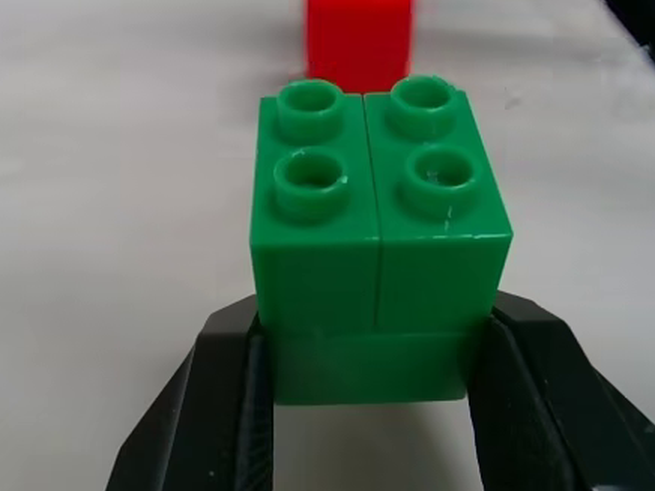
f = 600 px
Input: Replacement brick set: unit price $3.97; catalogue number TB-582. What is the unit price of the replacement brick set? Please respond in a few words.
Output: $3.97 per unit
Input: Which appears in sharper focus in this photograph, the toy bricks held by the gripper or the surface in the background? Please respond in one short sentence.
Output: The toy bricks held by the gripper appear in sharper focus.
Input: Between point (562, 397) and the red cube @ (358, 15), how far is it (centimetres)? Round it. Use a full sentence.
Output: The real-world distance between the red cube @ (358, 15) and point (562, 397) is approximately 13 cm.
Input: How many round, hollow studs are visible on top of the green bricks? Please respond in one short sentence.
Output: There are four round, hollow studs visible on top of the green bricks.
Input: 34 cm — is the red cube @ (358, 15) closer than that to the camera?
Output: yep
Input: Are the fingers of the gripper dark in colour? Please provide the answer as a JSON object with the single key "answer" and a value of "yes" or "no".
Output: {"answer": "yes"}
Input: Please verify whether the lens is less than 3.4 cm from point (340, 174).
Output: nope
